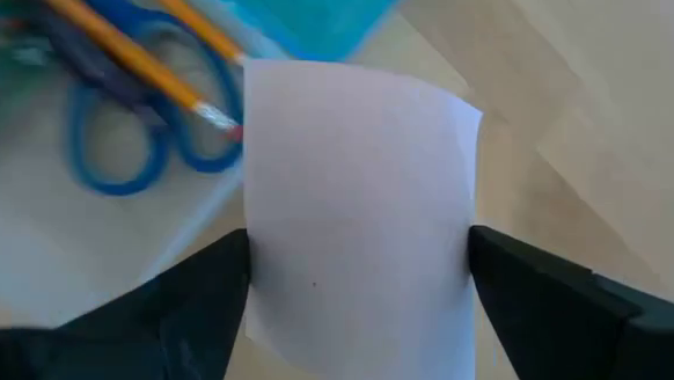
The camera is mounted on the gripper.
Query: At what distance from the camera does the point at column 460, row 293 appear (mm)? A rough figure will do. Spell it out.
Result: One hundred one millimetres.
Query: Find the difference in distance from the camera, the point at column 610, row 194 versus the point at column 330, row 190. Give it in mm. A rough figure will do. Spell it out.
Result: One hundred twenty-five millimetres.
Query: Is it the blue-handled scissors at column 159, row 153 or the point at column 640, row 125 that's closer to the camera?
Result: The blue-handled scissors at column 159, row 153.
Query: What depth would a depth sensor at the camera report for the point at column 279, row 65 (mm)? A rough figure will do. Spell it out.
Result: Eighty-nine millimetres.
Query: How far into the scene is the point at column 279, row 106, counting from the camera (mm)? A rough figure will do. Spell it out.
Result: Eighty-nine millimetres.
